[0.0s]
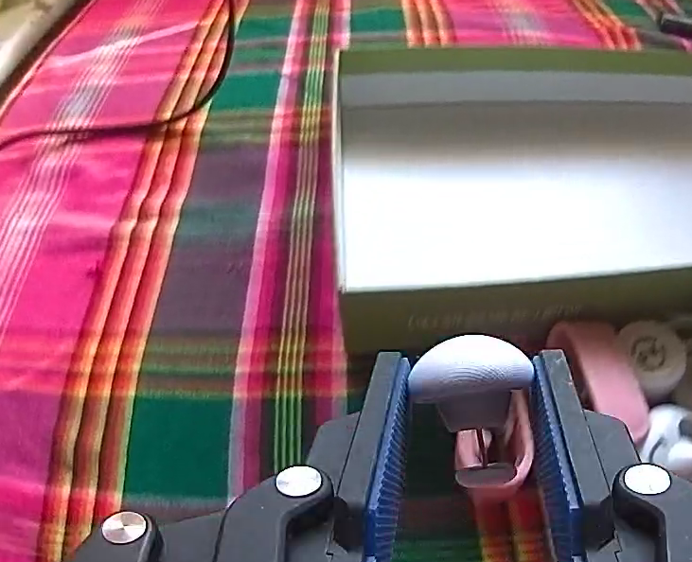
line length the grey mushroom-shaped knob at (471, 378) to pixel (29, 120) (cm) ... 31.0
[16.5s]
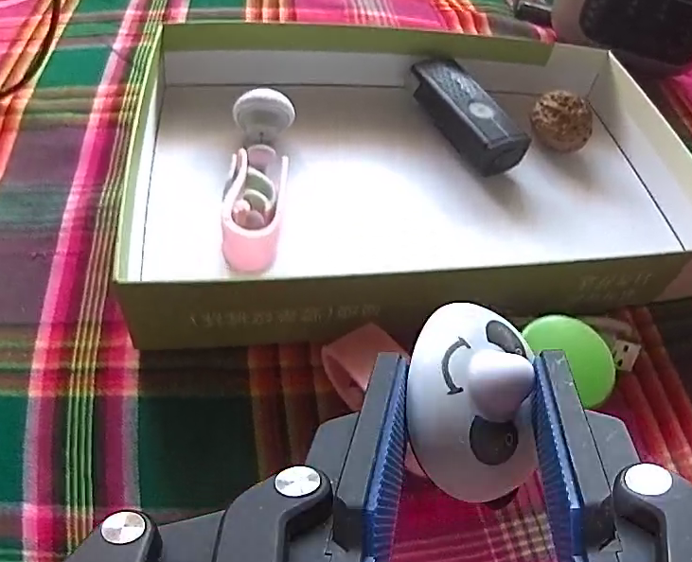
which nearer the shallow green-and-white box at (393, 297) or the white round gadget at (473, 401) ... white round gadget
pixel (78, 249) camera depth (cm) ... 20.5
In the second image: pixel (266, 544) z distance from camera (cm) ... 7.1
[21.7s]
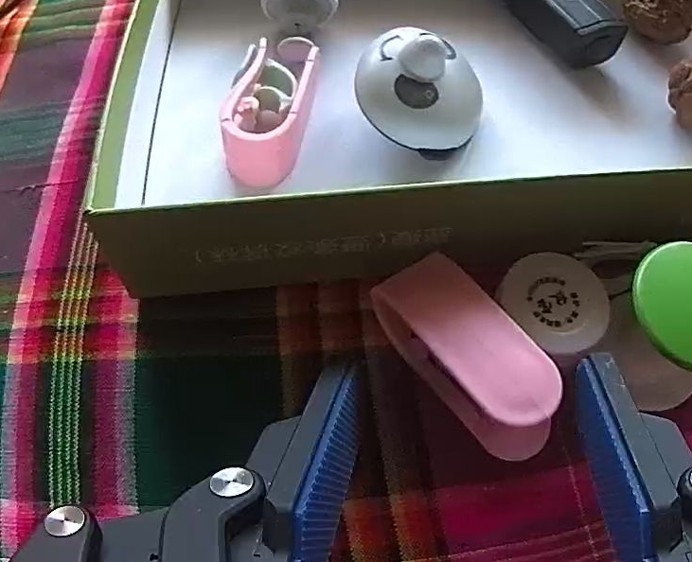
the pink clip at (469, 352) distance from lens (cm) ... 11.3
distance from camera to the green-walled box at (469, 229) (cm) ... 13.1
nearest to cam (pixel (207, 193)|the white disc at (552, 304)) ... white disc at (552, 304)
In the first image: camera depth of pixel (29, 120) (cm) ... 30.3
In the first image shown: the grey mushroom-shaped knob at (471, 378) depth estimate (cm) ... 10.8
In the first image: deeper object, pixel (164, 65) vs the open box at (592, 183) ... pixel (164, 65)
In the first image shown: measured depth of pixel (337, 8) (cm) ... 36.9
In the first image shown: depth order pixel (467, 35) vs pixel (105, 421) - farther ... pixel (467, 35)
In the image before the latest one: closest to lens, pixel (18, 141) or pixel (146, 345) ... pixel (146, 345)
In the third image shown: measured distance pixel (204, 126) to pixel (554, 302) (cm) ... 11.5
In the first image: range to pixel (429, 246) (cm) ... 22.7
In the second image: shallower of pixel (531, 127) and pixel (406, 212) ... pixel (406, 212)
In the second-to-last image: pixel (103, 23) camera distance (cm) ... 29.8
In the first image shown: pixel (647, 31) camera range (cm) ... 34.5
